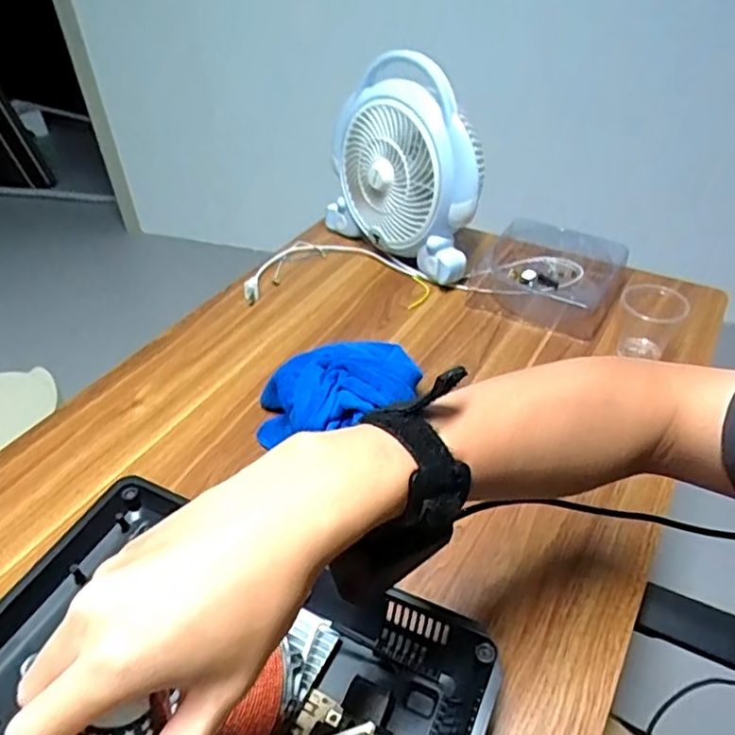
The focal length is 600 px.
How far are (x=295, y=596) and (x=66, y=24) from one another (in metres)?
2.731

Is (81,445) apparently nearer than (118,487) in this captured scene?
No

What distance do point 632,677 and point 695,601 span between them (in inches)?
6.97

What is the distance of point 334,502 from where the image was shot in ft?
0.829

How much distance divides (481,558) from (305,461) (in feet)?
0.957

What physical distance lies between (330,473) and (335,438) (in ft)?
0.073

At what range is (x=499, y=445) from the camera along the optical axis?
300 millimetres

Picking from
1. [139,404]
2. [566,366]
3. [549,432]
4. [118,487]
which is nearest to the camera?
[549,432]

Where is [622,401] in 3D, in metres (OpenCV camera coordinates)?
(0.141, 0.019, 0.333)

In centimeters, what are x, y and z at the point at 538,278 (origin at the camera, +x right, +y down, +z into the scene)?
(23.4, -12.3, 82.6)

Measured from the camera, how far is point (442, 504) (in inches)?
11.02

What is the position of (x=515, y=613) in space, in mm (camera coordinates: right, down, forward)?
(116, 193, 472)

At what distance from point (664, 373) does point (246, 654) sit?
0.280 m

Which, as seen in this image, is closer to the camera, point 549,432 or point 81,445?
point 549,432

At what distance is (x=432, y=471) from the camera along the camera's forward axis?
0.897 feet

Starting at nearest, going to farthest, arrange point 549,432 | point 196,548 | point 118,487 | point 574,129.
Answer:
point 196,548, point 549,432, point 118,487, point 574,129

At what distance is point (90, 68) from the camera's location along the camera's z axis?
7.670ft

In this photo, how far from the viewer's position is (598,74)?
46.5cm

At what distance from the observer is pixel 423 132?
778 mm

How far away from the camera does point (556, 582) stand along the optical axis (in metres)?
0.491

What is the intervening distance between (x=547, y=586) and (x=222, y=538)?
1.111 ft

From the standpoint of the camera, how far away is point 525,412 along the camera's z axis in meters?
0.313
